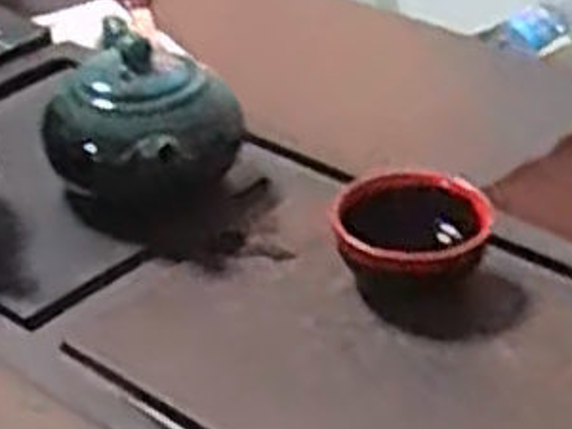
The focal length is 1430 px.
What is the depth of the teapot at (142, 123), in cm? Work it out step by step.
Opposite edges: (60, 84), (224, 176)
True size ≈ 8.3 cm
Size in the image = √((224 - 60)² + (176 - 84)²) = 188 px
Distance = focal length × true size / size in the image = 1430 × 8.3 / 188 = 63.1 cm
